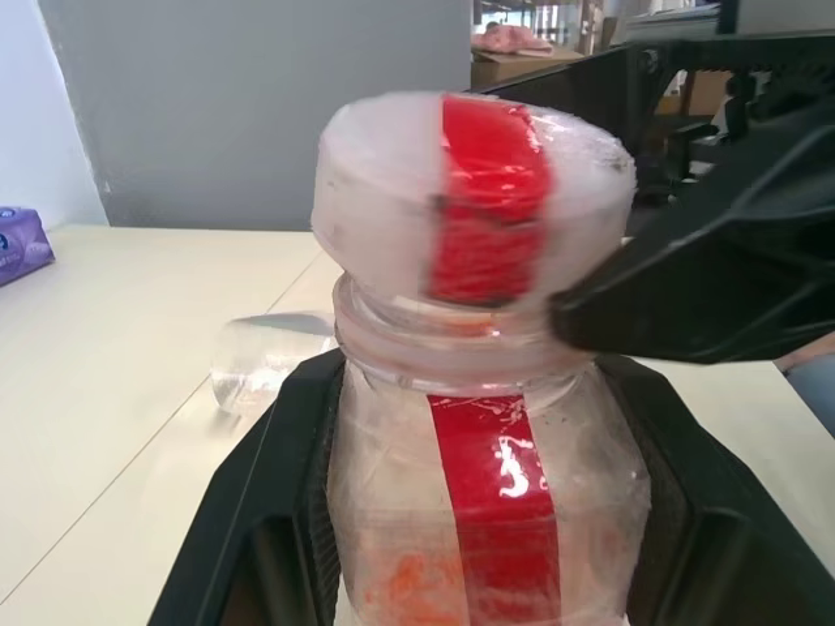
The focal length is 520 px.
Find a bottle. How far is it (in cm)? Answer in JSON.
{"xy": [488, 481], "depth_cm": 6.2}
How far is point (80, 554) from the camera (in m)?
0.243
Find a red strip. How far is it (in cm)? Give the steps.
Location: (502, 507)
Edges: (456, 517), (551, 499)
Apparent size = √((551 − 456)² + (517 − 499)²) = 97 px
Physical size ≈ 1.1 cm
Distance from the camera = focal length × physical size ÷ apparent size = 520 × 1.1 ÷ 97 = 5.9 cm
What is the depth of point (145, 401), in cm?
34.4
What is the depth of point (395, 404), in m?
0.068
